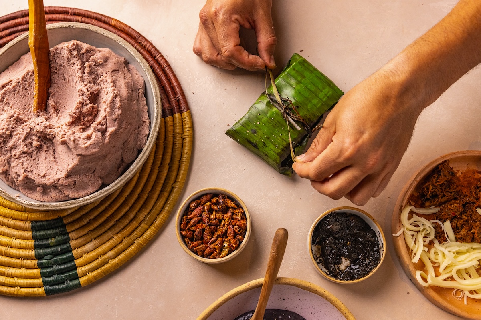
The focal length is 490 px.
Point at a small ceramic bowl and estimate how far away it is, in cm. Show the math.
Location: (186, 207)
Opposite edges: (190, 195), (234, 257)
Size in the image = sqrt((234 - 190)^2 + (257 - 195)^2) = 76 px
True size ≈ 7.9 cm
Distance = focal length * true size / size in the image = 490 * 7.9 / 76 = 50.9 cm
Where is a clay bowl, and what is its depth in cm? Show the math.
Location: (368, 221)
Opposite edges: (311, 257), (380, 227)
Size in the image = sqrt((380 - 311)^2 + (257 - 227)^2) = 75 px
True size ≈ 7.9 cm
Distance = focal length * true size / size in the image = 490 * 7.9 / 75 = 51.6 cm
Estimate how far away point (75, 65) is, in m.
0.46
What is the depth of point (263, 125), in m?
0.52
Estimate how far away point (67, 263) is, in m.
0.52
